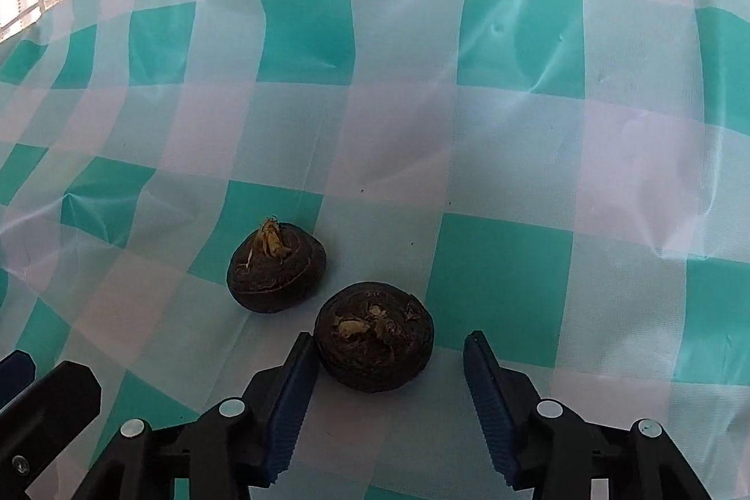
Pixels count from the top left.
Prompt: How wide is the small dark fruit at (374, 331) where the fingers would close on it?
Response: about 1.6 inches

Prompt: Need depth of the small dark fruit at (374, 331) from the camera.
Response: about 4.2 inches

